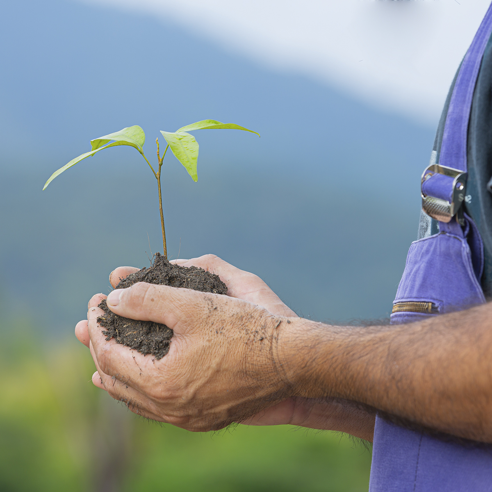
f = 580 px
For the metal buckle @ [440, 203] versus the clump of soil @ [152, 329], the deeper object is the clump of soil.
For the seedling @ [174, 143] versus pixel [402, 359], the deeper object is the seedling @ [174, 143].
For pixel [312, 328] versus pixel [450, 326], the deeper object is pixel [312, 328].
